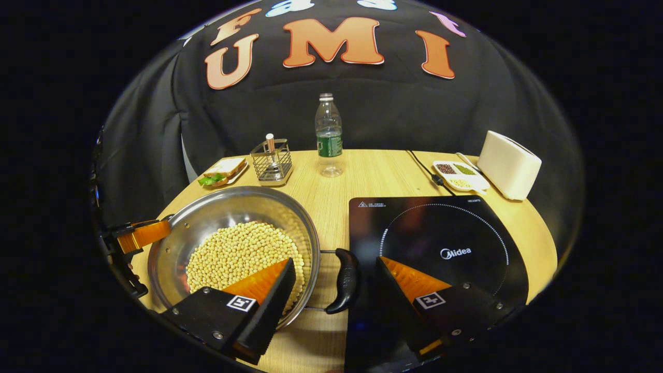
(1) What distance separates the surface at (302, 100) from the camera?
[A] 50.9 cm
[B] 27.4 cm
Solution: [A]
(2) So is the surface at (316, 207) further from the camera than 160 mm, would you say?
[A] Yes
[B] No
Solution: [A]
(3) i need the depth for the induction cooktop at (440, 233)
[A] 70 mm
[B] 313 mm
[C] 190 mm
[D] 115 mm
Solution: [C]
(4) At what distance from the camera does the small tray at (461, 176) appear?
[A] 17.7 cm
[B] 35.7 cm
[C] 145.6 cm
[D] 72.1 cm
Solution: [B]
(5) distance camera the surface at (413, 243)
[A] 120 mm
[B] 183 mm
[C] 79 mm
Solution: [B]
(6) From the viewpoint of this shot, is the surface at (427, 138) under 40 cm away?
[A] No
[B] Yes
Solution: [A]
